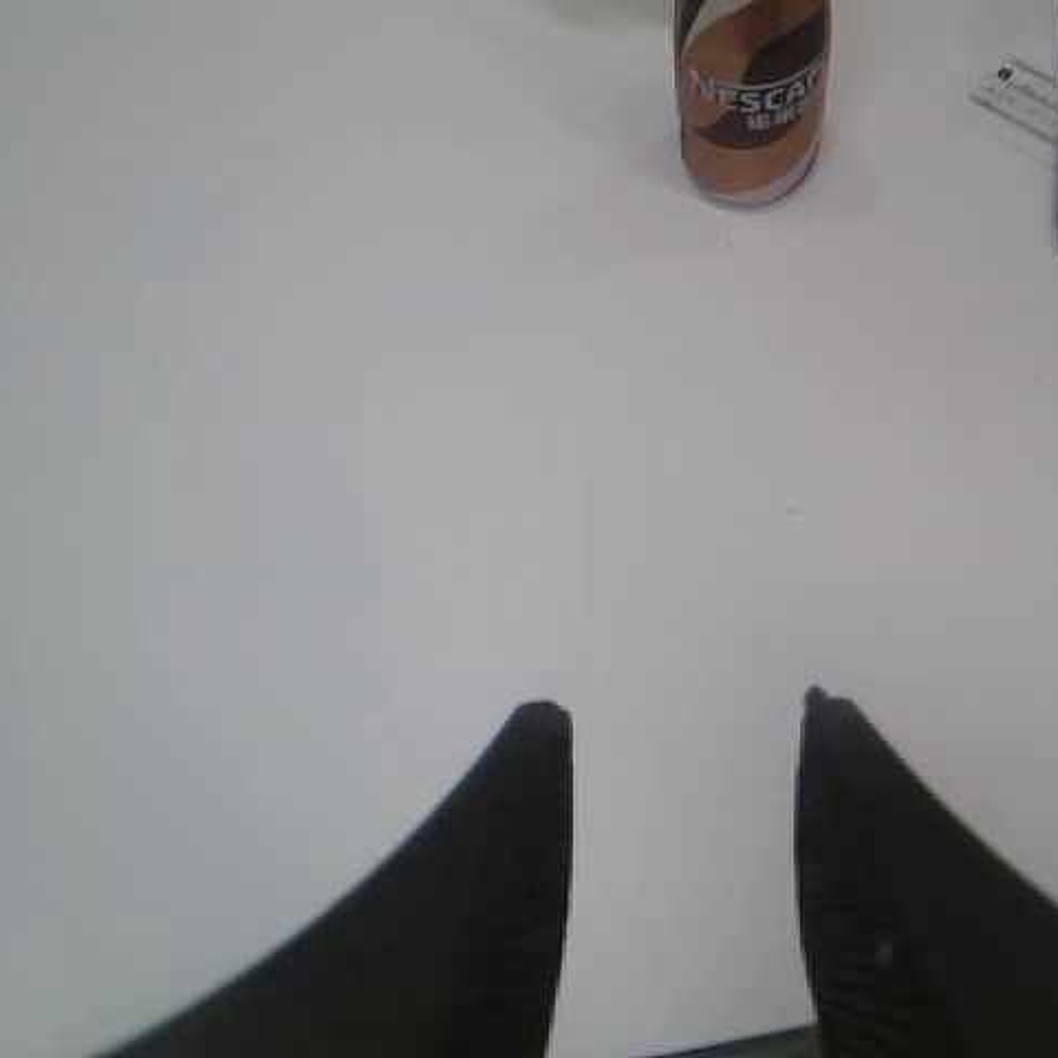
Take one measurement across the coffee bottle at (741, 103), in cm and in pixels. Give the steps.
Real span ≈ 5.6 cm
Opposite edges: (677, 103), (825, 103)
Apparent span = 825 - 677 = 148 px
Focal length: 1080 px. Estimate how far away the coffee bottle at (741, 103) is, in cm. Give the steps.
Depth = focal length * real span / apparent span = 1080 * 5.6 / 148 = 40.9 cm
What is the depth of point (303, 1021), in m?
0.064
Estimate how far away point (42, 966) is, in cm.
35.1
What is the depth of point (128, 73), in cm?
50.3
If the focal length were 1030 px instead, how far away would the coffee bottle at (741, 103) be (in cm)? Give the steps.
Depth = focal length * real span / apparent span = 1030 * 5.6 / 148 = 39.0 cm
